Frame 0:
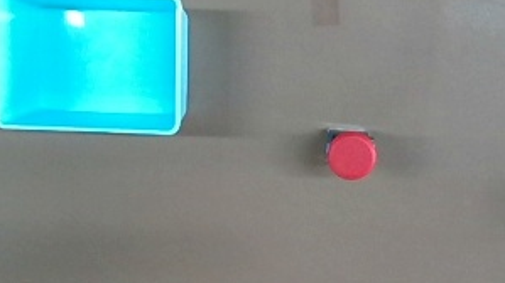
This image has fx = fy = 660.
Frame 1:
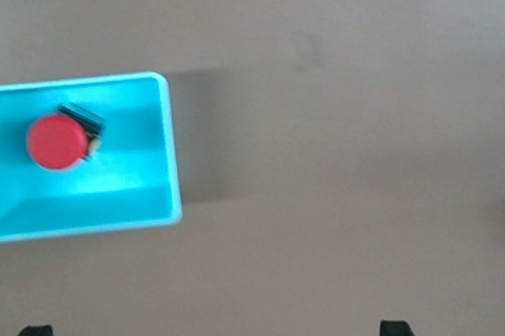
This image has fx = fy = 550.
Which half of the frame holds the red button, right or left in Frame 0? right
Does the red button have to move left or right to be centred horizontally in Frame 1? right
